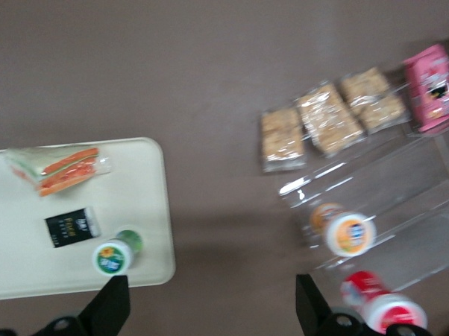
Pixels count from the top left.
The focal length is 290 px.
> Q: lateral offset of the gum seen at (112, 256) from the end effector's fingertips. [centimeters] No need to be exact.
left by 17
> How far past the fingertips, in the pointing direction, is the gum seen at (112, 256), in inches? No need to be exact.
11
